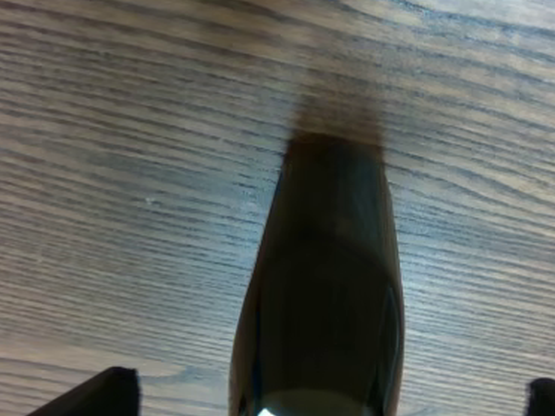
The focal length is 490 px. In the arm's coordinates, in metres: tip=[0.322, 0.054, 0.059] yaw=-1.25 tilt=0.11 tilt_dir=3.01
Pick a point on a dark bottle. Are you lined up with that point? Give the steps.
Dark bottle: at (320, 336)
Spot straight below the gripper: (338, 217)
Offset right in the picture ≈ 0.000 m
Offset up in the picture ≈ 0.018 m (measured parallel to the ground, though from here the point appears below the landing spot)
Picture right, in the arm's axes = (cos(yaw), sin(yaw)) = (cos(-1.25), sin(-1.25)) = (0.315, -0.949)
Picture up, in the arm's axes = (-sin(yaw), cos(yaw)) = (0.949, 0.315)
Move = offset right × picture right + offset up × picture up = 0.000 × (0.315, -0.949) + 0.018 × (0.949, 0.315) = (0.017, 0.006) m
Target = tip + move = (0.322, 0.054) + (0.017, 0.006) = (0.339, 0.060) m
Distance to move = √(0.017² + 0.006²) = 0.018 m
Lined up (within 0.02 m)? 0.018 < 0.02, so yes
